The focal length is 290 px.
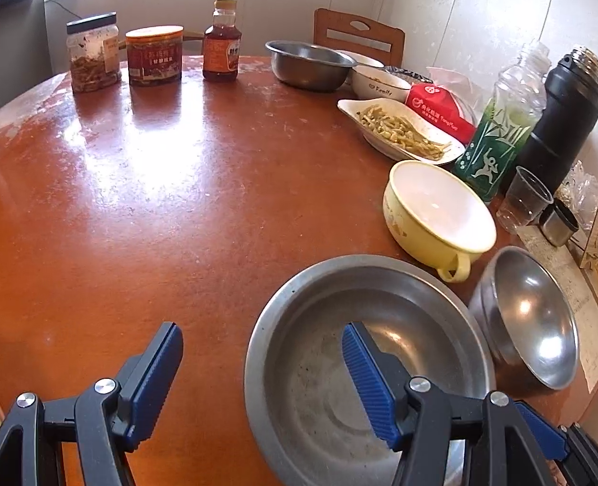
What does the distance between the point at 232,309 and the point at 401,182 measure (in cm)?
18.1

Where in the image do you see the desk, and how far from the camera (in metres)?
[153, 212], 0.217 metres

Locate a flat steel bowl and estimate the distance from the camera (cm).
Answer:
[320, 386], 15.7 cm

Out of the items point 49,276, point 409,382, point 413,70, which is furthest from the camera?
point 413,70

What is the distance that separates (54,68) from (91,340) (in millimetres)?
1408

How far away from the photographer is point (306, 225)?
243 mm

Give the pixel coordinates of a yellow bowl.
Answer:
(435, 212)

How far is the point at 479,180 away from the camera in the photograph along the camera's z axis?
1.005 ft

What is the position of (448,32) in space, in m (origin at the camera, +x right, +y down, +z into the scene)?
(0.585, -0.778, 0.780)

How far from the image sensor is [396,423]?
2.63 inches

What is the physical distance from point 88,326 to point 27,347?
5.2cm

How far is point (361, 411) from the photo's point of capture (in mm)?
152

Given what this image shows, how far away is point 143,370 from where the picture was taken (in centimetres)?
7.6

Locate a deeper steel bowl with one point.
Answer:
(531,322)

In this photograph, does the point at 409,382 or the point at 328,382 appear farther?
the point at 328,382

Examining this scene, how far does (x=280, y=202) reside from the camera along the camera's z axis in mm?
255

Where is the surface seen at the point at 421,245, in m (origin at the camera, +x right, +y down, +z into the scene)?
(0.096, 0.002, 0.215)

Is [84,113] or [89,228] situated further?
[84,113]

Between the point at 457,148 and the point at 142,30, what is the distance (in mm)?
540

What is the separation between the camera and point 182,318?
16.7 centimetres

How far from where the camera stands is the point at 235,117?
347 mm
